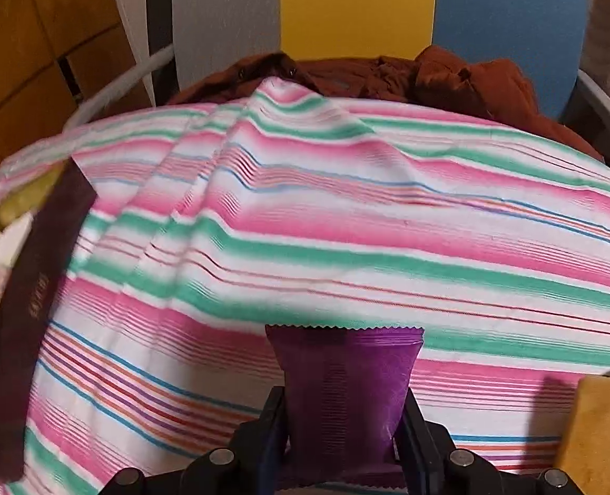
Determine the distance from pixel (184,235) to pixel (412,154). I need it in cm.
=> 18.2
Please tell me the depth of pixel (157,294) as seen from the camera. I need it in cm.
=> 18.6
Tell me the distance from the camera to pixel (224,216). I need it in cm.
=> 21.3
distance from camera to pixel (412,154), in cm?
=> 24.5
